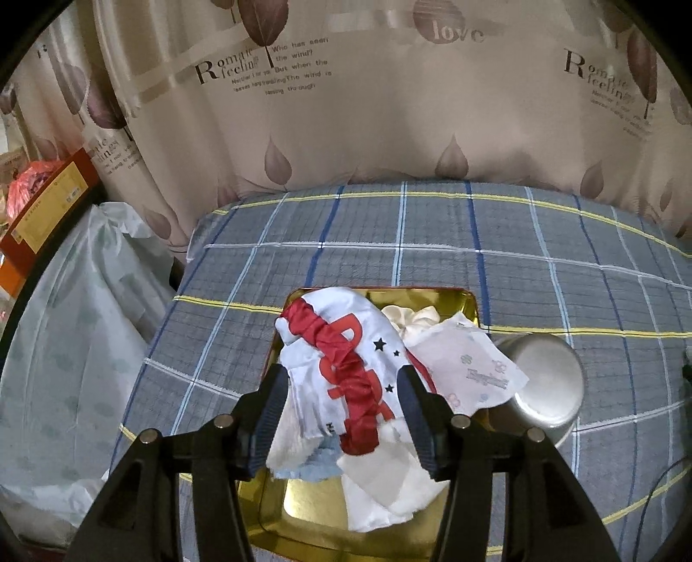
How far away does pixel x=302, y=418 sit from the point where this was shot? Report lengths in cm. 15.2cm
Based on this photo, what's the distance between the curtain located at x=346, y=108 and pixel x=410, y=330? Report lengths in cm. 31.1cm
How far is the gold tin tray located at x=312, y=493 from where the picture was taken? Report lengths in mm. 181mm
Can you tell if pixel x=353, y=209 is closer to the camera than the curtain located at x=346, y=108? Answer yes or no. no
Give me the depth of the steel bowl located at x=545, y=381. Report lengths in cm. 16.0cm
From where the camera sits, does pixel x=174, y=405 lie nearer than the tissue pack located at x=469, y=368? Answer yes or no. no
